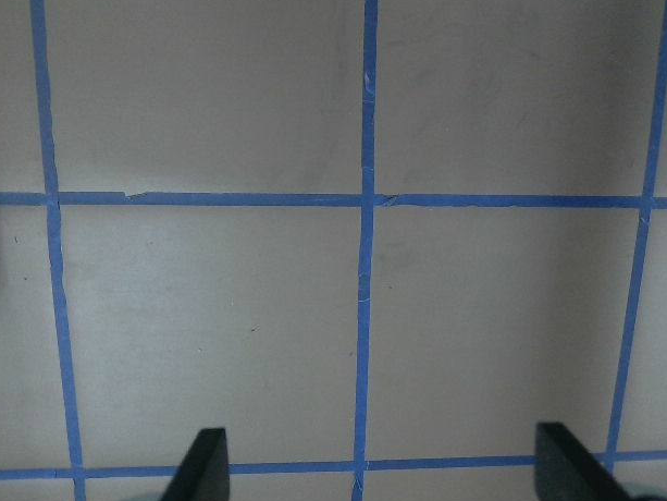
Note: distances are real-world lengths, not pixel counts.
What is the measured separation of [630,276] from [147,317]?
0.421m

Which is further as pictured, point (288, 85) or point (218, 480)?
point (288, 85)

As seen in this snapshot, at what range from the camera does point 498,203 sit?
42.4 cm

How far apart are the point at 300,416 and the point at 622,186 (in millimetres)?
343

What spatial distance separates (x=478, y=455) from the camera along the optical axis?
0.470m

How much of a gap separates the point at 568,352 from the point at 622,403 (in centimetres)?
7.9

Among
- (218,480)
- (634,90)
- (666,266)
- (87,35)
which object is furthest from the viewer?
(666,266)

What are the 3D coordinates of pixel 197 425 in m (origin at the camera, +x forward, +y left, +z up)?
(0.447, 0.120, -0.154)

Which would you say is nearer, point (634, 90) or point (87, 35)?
point (87, 35)

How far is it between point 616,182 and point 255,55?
0.316 m

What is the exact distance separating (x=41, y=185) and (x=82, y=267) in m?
0.070

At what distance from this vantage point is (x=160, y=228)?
16.17 inches

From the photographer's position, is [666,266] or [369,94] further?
[666,266]

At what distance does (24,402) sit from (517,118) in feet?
1.566

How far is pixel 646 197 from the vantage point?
0.431 metres

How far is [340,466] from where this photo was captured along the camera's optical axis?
464mm

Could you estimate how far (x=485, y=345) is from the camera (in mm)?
449

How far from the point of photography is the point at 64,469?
0.447 metres

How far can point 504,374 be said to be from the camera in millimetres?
455

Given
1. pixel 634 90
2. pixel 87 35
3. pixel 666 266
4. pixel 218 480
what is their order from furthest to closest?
pixel 666 266
pixel 634 90
pixel 87 35
pixel 218 480

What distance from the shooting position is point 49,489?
0.450 meters

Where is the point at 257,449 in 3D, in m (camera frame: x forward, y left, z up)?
(0.455, 0.068, -0.179)

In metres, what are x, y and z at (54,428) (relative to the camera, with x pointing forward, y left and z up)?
(0.439, 0.241, -0.154)
